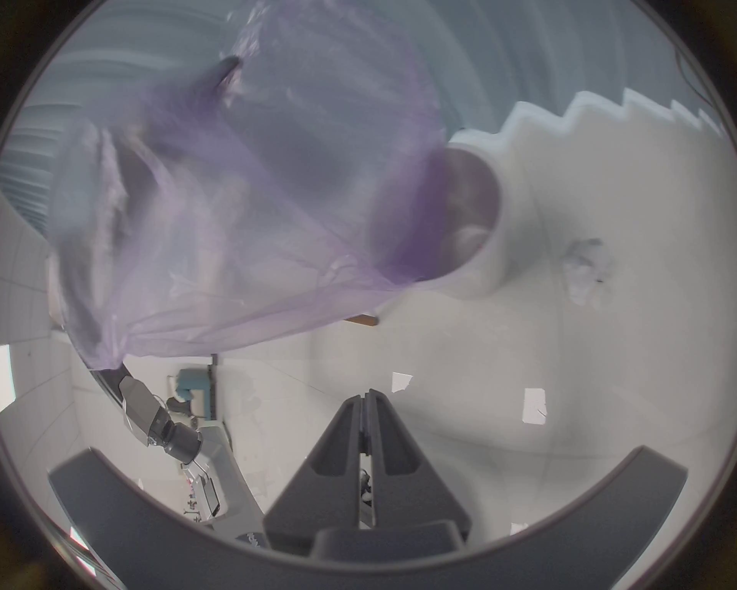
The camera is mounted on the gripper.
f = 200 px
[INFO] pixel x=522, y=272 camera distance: 13.1 in
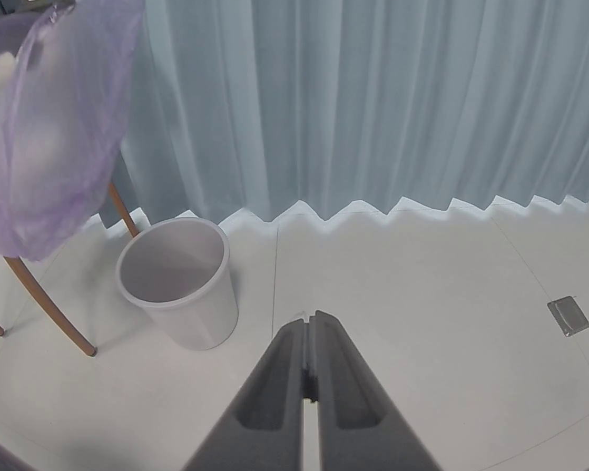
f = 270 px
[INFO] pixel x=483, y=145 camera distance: 26.8 in
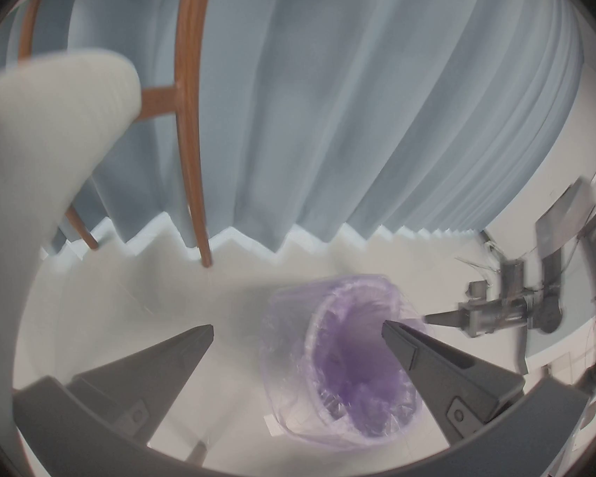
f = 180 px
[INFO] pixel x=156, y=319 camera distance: 12.7 in
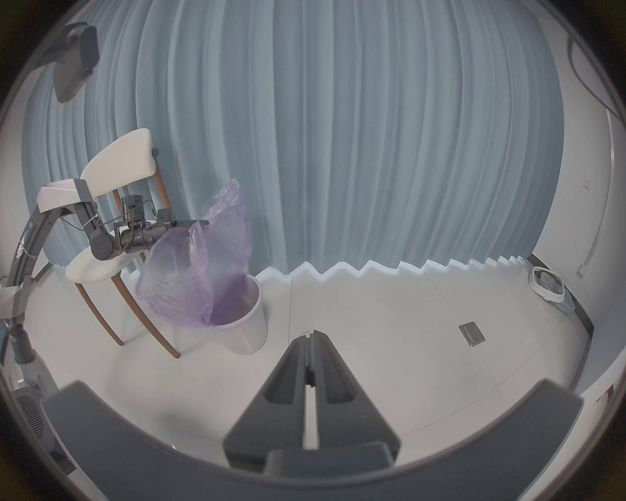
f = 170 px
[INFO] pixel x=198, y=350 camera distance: 20.6 in
